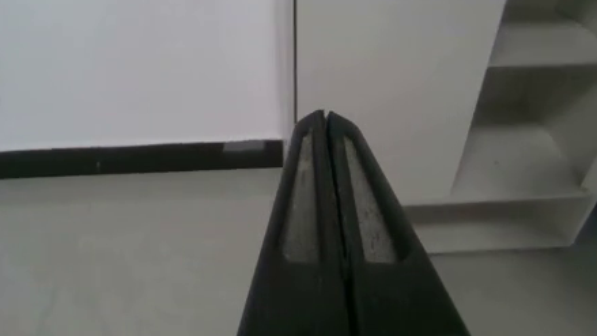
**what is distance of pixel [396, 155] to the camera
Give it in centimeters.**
73

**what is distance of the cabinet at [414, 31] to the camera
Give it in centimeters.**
59

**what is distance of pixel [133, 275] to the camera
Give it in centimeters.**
86

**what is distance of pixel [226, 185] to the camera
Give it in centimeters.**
102

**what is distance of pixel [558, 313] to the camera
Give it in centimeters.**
84

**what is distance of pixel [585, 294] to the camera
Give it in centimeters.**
87

